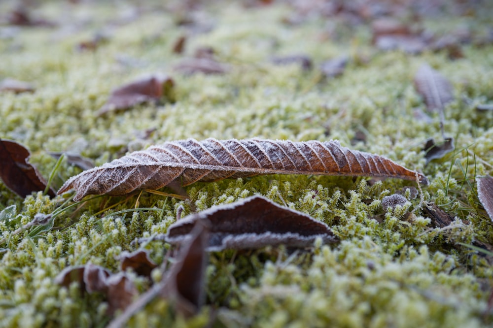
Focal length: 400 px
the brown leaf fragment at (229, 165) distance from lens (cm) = 14.8
